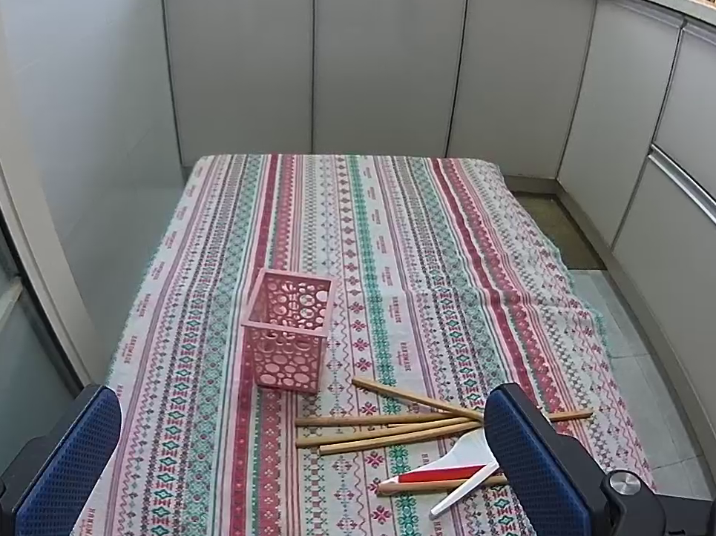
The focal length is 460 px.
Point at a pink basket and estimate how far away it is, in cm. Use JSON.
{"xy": [271, 353], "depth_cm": 43.1}
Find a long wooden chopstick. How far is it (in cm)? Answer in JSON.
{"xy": [432, 424], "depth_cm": 42.5}
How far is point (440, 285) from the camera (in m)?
0.600
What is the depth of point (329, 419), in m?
0.435
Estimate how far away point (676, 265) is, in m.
0.771
